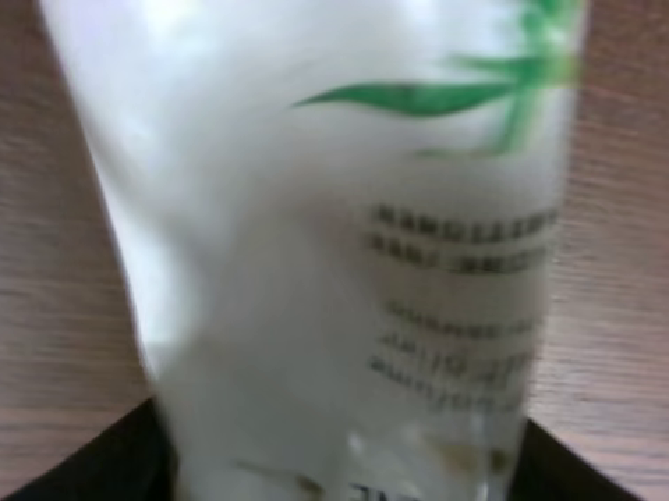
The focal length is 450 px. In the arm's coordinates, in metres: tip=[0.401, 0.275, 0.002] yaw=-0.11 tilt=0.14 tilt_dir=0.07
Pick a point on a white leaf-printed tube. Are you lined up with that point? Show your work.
White leaf-printed tube: pixel (328, 137)
Going straight down, the gripper lands at: (317, 394)
Error right in the image ≈ 0.001 m
Error up in the image ≈ 0.057 m
Image right, in the arm's axes = (cos(yaw), sin(yaw)) = (cos(-0.11), sin(-0.11)) = (0.994, -0.110)
Image up, in the arm's axes = (-sin(yaw), cos(yaw)) = (0.110, 0.994)
Move = error right × image right + error up × image up = 0.001 × (0.994, -0.110) + 0.057 × (0.110, 0.994) = (0.007, 0.057) m
New position = tip + move = (0.401, 0.275) + (0.007, 0.057) = (0.408, 0.332) m
Length of the move = √(0.007² + 0.057²) = 0.057 m
Lined up (within 0.02 m)? 0.057 ≥ 0.02, so no
